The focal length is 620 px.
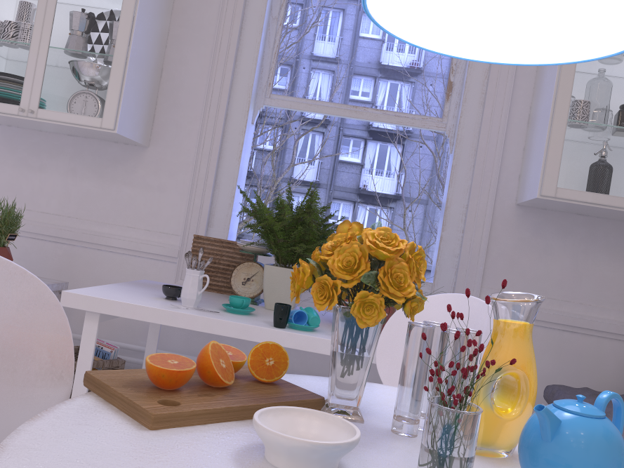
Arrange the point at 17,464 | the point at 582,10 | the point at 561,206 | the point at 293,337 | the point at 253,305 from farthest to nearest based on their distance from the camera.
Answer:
1. the point at 561,206
2. the point at 253,305
3. the point at 293,337
4. the point at 582,10
5. the point at 17,464

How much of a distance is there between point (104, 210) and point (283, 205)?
122 cm

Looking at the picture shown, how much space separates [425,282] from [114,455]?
235 cm

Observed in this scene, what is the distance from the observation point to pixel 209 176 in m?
3.06

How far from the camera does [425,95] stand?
3105mm

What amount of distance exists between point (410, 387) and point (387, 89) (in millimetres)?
2324

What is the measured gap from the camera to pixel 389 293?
101cm

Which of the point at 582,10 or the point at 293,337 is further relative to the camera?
the point at 293,337

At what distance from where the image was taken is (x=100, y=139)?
10.2ft

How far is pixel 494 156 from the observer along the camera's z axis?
291 cm

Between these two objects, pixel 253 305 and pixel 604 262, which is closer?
pixel 253 305

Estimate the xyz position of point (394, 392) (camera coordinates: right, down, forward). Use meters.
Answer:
(0.18, 0.34, 1.34)

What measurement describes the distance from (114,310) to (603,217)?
7.14ft

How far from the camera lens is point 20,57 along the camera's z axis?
2.75 meters

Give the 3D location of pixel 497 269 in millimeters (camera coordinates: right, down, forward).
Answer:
(867, 164, 2908)

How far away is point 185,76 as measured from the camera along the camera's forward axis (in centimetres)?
308

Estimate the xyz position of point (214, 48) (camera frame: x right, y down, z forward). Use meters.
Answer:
(-0.48, -0.91, 3.05)

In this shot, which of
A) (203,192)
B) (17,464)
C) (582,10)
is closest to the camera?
(17,464)

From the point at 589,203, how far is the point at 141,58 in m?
2.04

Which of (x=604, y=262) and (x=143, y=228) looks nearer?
(x=604, y=262)

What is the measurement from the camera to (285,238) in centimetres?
242

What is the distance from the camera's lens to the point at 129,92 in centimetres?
277

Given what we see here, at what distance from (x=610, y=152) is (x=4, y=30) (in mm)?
2639
